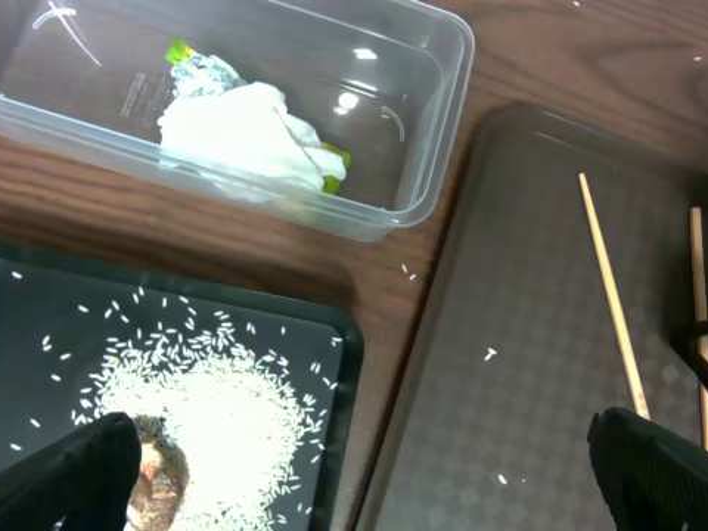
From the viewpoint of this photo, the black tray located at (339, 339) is 33.2 cm away.
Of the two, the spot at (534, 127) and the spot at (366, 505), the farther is the spot at (534, 127).
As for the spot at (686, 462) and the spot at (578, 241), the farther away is the spot at (578, 241).
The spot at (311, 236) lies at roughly 34.7 cm from the camera.
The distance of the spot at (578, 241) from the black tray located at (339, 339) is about 19.7 cm.
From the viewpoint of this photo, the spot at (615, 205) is 37.0 cm away.
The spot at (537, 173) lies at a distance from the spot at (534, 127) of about 3.8 cm.
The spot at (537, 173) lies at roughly 36.9 cm from the camera.
